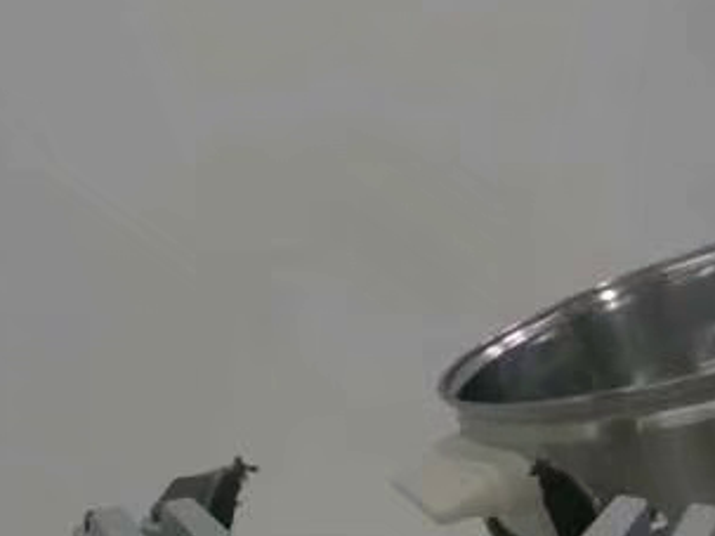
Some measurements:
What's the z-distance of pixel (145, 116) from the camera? Around 65.9 centimetres.
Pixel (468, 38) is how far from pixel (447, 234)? About 18.3 centimetres.
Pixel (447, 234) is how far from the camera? 71.3 centimetres, roughly.
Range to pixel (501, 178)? The depth is 72.7 centimetres.
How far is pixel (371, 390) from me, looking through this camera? Depth: 69.5 centimetres.
